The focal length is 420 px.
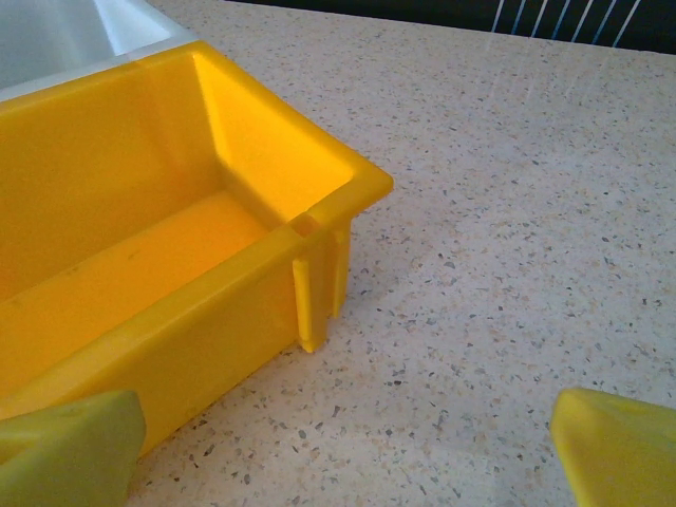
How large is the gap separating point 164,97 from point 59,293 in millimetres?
100

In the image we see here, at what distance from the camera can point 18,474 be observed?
2.37 inches

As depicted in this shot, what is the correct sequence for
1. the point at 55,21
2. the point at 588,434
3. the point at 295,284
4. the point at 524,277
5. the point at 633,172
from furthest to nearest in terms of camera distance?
the point at 633,172 → the point at 55,21 → the point at 524,277 → the point at 295,284 → the point at 588,434

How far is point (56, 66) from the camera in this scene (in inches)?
9.54

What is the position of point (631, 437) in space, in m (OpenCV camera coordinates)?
(0.049, 0.030, 0.069)

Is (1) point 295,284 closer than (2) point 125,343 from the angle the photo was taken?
No

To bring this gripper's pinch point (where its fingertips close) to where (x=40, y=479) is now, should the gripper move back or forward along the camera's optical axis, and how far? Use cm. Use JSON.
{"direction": "back", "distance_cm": 2.9}

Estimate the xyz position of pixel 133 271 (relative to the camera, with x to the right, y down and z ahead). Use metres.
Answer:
(-0.098, 0.007, 0.196)

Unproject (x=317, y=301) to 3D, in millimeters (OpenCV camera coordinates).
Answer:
(-8, 15, 146)

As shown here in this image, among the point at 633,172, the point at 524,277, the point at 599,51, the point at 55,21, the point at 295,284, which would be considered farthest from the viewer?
the point at 599,51

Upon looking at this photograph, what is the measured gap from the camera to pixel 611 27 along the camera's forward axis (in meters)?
0.37

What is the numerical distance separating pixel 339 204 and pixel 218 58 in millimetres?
96

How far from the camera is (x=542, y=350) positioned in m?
0.18

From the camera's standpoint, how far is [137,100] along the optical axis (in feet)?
0.56

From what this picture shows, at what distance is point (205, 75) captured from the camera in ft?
0.57

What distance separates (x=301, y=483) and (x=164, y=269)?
115mm

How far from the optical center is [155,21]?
0.636 feet

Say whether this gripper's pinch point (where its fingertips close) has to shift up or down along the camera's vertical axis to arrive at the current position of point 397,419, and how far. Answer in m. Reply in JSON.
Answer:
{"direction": "down", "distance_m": 0.029}

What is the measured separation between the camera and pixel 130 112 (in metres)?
0.17

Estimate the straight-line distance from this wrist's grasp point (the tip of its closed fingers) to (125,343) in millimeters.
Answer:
53

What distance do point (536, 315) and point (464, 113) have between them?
16.4cm

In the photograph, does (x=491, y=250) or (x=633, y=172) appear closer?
(x=491, y=250)

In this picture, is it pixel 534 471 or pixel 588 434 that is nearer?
pixel 588 434

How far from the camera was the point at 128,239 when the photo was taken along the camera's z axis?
206mm

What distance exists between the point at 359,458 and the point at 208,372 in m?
0.06

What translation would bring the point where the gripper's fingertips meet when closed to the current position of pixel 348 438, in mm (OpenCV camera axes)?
(2, 34, 63)

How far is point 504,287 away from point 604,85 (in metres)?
0.23
